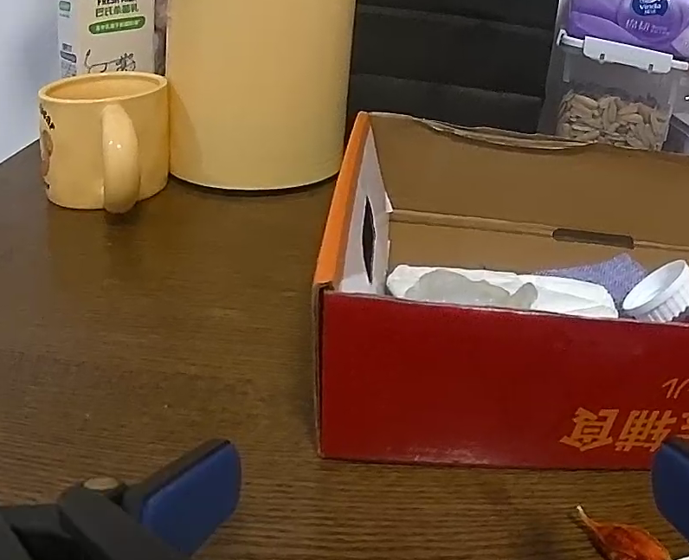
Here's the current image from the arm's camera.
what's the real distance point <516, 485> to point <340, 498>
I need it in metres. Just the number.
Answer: 0.064
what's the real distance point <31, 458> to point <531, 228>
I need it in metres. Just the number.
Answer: 0.330
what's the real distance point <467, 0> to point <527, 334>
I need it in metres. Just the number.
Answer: 0.412
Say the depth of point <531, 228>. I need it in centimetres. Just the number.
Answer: 41.8
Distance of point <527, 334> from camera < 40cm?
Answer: Yes
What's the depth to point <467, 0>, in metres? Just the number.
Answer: 0.512
